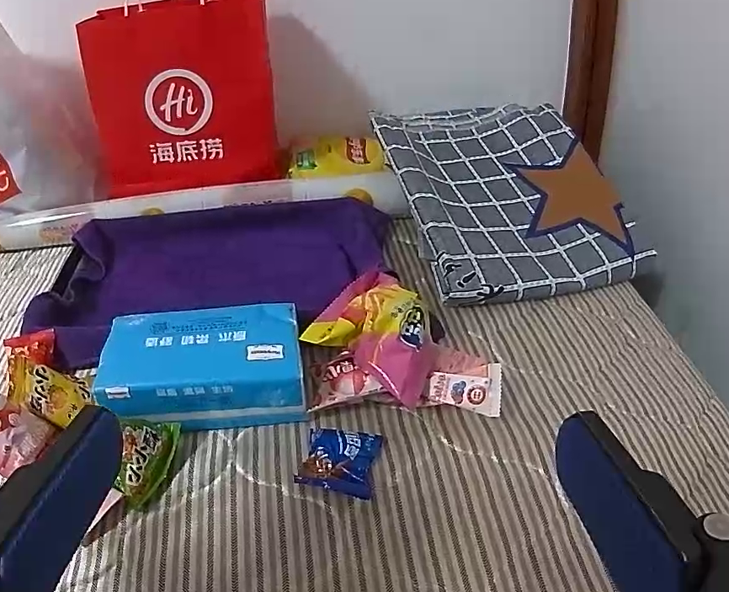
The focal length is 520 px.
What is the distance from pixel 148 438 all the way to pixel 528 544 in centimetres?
26.9

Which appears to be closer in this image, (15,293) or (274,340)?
(274,340)

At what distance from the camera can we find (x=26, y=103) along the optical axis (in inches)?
19.93

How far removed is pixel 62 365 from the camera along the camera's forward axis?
0.413 metres

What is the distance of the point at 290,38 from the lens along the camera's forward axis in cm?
63.6

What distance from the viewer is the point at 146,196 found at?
1.903ft

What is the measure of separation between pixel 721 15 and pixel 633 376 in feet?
1.355

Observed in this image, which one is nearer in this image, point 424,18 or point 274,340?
point 274,340

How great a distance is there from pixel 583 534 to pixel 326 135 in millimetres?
615

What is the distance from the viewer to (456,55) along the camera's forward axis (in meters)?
0.686

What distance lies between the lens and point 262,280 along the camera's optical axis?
52.7cm

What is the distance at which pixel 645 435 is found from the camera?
36.9cm

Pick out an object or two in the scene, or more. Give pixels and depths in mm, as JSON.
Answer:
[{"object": "blue tissue pack", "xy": [202, 366], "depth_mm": 355}, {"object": "red paper bag", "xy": [185, 97], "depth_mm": 554}, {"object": "blue packet", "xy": [341, 461], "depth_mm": 340}]

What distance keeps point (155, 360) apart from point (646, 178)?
25.72 inches

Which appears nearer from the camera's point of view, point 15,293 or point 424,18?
point 15,293

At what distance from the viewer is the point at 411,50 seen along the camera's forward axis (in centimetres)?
67.3

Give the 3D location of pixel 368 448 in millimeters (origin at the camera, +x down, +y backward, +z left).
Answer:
(108, -356, -3)

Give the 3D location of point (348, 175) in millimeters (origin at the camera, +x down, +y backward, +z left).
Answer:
(-146, -618, 19)
